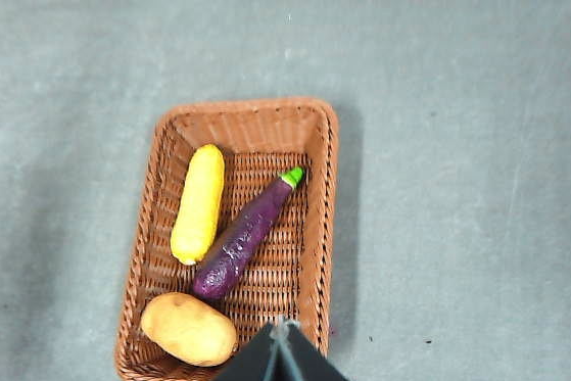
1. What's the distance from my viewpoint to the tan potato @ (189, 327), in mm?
405 mm
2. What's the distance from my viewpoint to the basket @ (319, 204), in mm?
432 mm
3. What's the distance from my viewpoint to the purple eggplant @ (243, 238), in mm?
439 mm
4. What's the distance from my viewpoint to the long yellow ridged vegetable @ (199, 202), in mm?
458 mm
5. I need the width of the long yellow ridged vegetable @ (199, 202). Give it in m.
0.040 m
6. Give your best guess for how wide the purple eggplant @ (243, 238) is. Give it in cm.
3.3 cm
